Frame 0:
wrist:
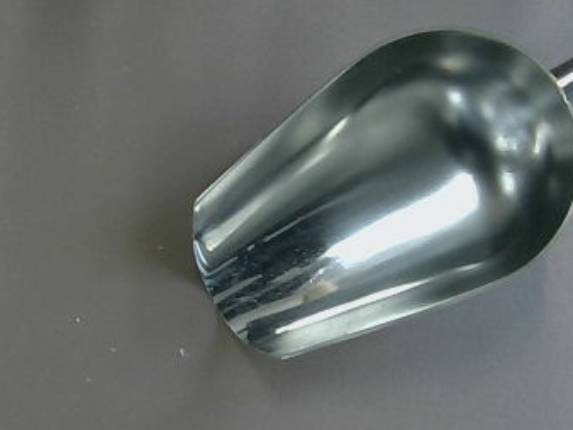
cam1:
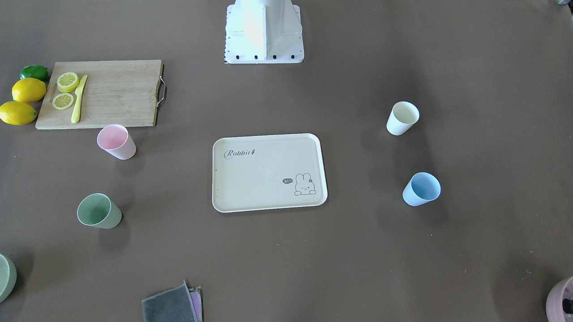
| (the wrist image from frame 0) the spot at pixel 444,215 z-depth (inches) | 11.5 |
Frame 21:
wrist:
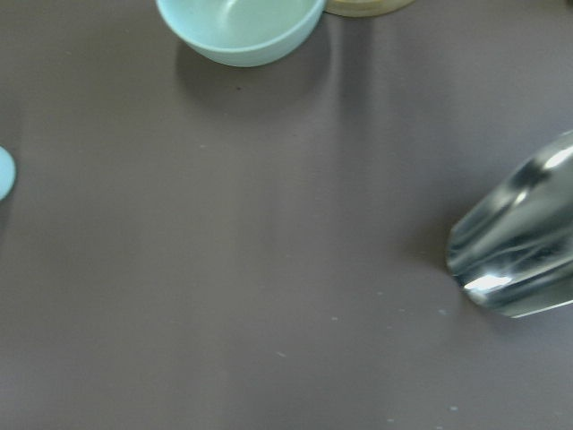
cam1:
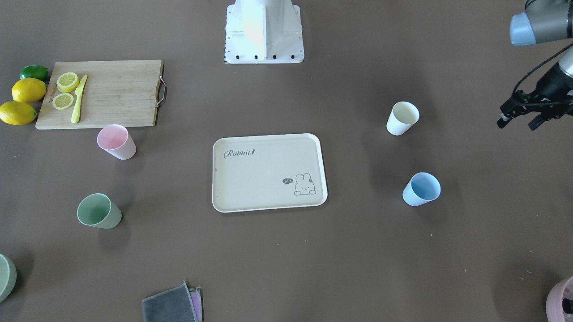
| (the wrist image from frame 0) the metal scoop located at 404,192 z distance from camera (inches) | 11.6 |
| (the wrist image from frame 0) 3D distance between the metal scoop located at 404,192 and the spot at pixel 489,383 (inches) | 3.3 |
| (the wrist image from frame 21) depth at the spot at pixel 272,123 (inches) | 13.4 |
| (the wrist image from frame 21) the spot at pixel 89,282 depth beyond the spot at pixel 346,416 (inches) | 1.8 |
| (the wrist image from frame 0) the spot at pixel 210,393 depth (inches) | 12.0 |
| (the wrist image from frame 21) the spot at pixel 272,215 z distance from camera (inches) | 12.7 |
